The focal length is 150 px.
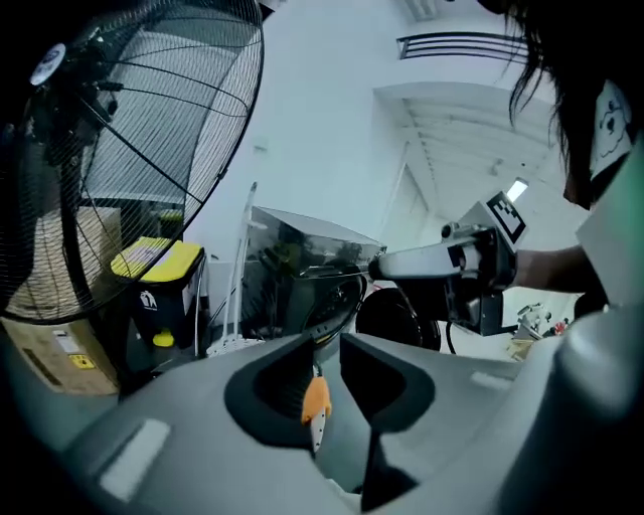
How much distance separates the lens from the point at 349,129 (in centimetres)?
110.6

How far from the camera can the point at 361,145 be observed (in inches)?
50.58

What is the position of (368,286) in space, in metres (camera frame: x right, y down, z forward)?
(0.254, 0.153, 0.825)

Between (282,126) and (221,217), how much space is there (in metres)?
0.71

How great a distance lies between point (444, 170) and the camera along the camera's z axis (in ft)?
7.54

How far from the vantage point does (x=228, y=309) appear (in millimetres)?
627

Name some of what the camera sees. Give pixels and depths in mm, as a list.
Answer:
- orange cloth (314, 396): 384 mm

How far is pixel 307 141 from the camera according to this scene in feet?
3.10

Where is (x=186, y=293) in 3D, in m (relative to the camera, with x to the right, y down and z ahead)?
(-0.695, 0.174, 0.605)

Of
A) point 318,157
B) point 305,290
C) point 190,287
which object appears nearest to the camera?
point 305,290

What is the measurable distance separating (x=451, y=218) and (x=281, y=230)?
19.752 feet

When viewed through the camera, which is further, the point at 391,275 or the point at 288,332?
the point at 288,332

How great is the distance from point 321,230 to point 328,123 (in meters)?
1.07

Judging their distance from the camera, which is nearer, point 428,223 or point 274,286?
point 274,286

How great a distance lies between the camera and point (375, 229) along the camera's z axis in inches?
86.84

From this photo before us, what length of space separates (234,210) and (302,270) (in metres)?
0.74

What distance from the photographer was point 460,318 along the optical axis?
0.14m

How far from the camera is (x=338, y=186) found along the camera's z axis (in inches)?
52.91
